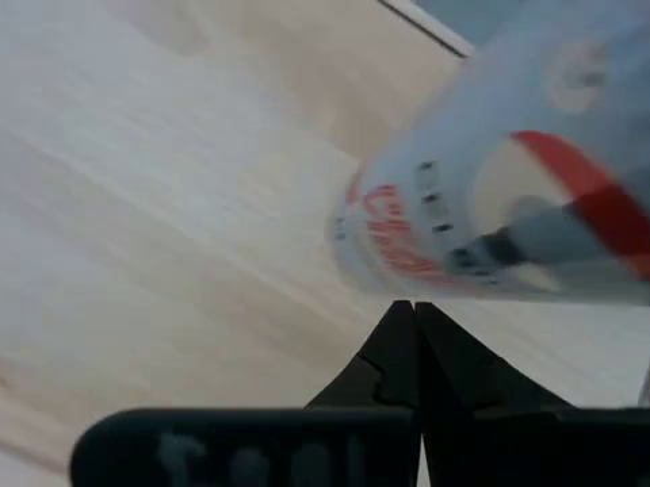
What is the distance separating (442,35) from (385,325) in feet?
0.54

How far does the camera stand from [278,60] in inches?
7.31

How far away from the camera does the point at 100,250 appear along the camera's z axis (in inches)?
6.62

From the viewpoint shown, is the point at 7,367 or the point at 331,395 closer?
the point at 331,395

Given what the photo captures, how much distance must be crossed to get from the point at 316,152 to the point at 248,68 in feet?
0.14

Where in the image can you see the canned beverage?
[542, 203]

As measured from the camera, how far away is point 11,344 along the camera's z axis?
0.16 meters

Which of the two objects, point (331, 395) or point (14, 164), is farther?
point (14, 164)

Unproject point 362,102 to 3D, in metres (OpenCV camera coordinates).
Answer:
(0.017, -0.061, 0.189)

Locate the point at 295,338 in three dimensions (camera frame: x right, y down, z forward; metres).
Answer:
(-0.011, 0.037, 0.175)

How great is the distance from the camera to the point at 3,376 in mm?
163

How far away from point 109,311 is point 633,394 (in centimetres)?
24.1

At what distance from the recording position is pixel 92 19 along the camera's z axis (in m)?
0.17

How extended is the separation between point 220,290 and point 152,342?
0.03 meters

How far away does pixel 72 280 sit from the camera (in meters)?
0.17

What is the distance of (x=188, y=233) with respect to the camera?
0.567 feet

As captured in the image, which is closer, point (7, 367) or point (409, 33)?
point (7, 367)

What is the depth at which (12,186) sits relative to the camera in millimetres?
165
